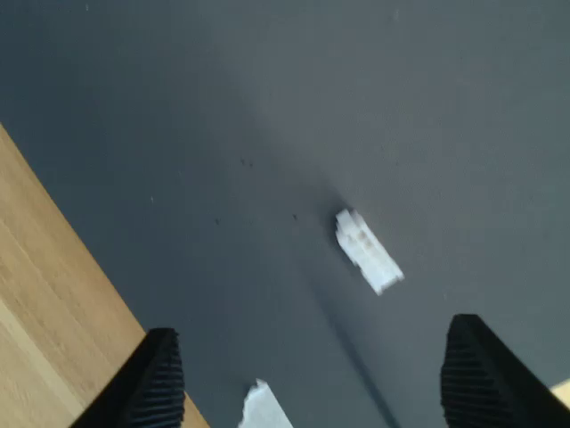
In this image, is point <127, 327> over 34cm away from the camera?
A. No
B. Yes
A.
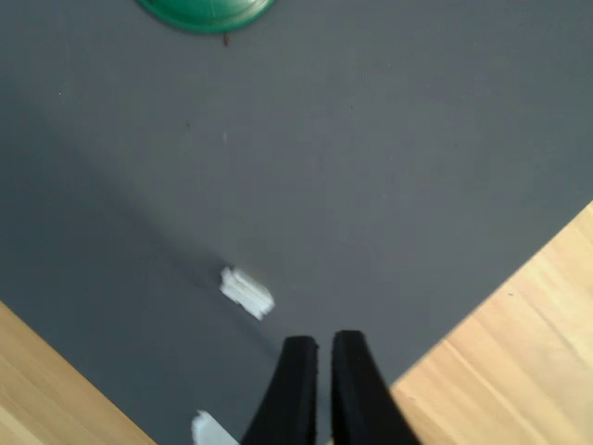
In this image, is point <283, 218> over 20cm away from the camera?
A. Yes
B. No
A.
